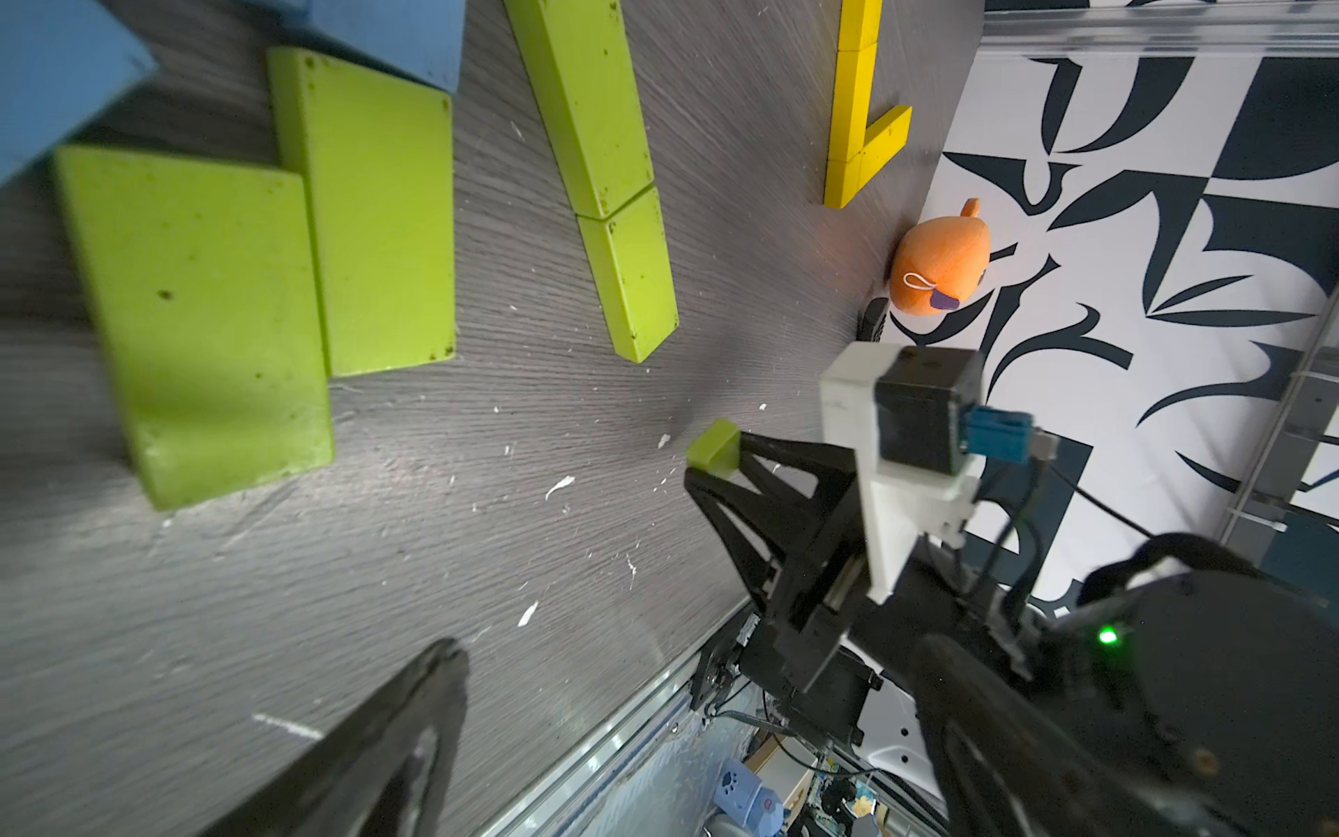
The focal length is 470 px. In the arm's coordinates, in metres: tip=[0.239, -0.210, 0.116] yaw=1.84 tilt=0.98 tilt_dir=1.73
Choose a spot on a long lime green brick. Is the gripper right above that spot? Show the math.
Long lime green brick: at (188, 234)
Going straight down, the gripper lands at: (408, 475)
Gap right in the image ≈ -0.023 m
Gap up in the image ≈ 0.074 m
Image right, in the arm's axes = (cos(yaw), sin(yaw)) = (cos(1.84), sin(1.84)) = (-0.266, 0.964)
Image up, in the arm's axes = (-sin(yaw), cos(yaw)) = (-0.964, -0.266)
Move = gap right × image right + gap up × image up = -0.023 × (-0.266, 0.964) + 0.074 × (-0.964, -0.266) = (-0.065, -0.042) m
Goal = tip + move = (0.239, -0.210) + (-0.065, -0.042) = (0.174, -0.252) m
Length of the move = √((-0.065)² + (-0.042)²) = 0.077 m
Lined up (within 0.02 m)? 0.077 ≥ 0.02, so no
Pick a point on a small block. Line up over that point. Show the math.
Small block: at (625, 242)
Going straight down, the gripper lands at: (408, 475)
Gap right in the image ≈ 0.086 m
Gap up in the image ≈ 0.051 m
Image right, in the arm's axes = (cos(yaw), sin(yaw)) = (cos(1.84), sin(1.84)) = (-0.266, 0.964)
Image up, in the arm's axes = (-sin(yaw), cos(yaw)) = (-0.964, -0.266)
Move = gap right × image right + gap up × image up = 0.086 × (-0.266, 0.964) + 0.051 × (-0.964, -0.266) = (-0.072, 0.069) m
Goal = tip + move = (0.239, -0.210) + (-0.072, 0.069) = (0.167, -0.141) m
Length of the move = √((-0.072)² + 0.069²) = 0.100 m
Lined up before moving (within 0.02 m)? 0.100 ≥ 0.02, so no
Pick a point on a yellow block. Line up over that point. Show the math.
Yellow block: at (853, 62)
Going straight down, the gripper lands at: (408, 475)
Gap right in the image ≈ 0.302 m
Gap up in the image ≈ 0.107 m
Image right, in the arm's axes = (cos(yaw), sin(yaw)) = (cos(1.84), sin(1.84)) = (-0.266, 0.964)
Image up, in the arm's axes = (-sin(yaw), cos(yaw)) = (-0.964, -0.266)
Move = gap right × image right + gap up × image up = 0.302 × (-0.266, 0.964) + 0.107 × (-0.964, -0.266) = (-0.183, 0.263) m
Goal = tip + move = (0.239, -0.210) + (-0.183, 0.263) = (0.056, 0.053) m
Length of the move = √((-0.183)² + 0.263²) = 0.320 m
Lined up before moving (within 0.02 m)? 0.320 ≥ 0.02, so no
